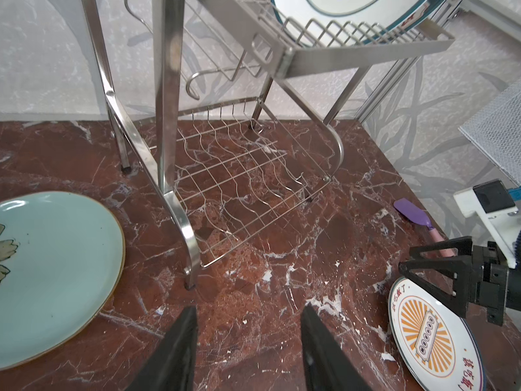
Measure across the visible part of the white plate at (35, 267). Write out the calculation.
Physical size ~ 19.6 cm
Edge pixels: (32, 194), (32, 358)
Size in pixels = 358 - 194 = 164 px
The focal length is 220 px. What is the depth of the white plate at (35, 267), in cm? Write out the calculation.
Distance from the camera = focal length * physical size / size in pixels = 220 * 19.6 / 164 = 26.3 cm
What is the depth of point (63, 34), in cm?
34.9
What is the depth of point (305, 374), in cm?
8.8
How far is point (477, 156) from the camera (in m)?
0.581
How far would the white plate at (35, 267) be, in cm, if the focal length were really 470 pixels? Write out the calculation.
Distance from the camera = focal length * physical size / size in pixels = 470 * 19.6 / 164 = 56.2 cm
